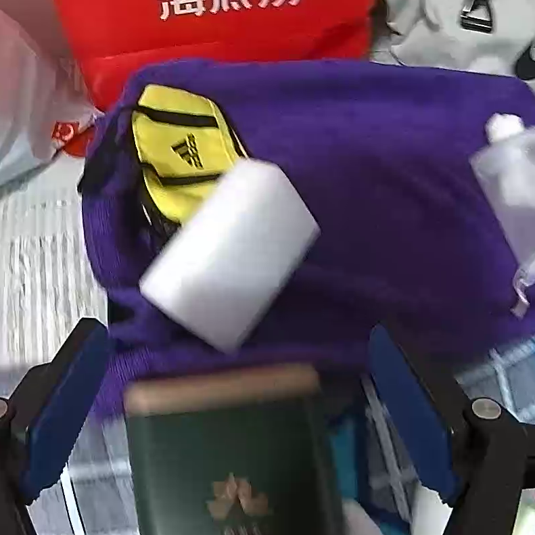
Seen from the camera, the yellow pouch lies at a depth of 25 cm.
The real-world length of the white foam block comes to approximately 8 cm.
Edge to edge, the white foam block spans 5 cm.
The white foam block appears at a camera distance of 18 cm.
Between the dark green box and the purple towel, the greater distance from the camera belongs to the purple towel.
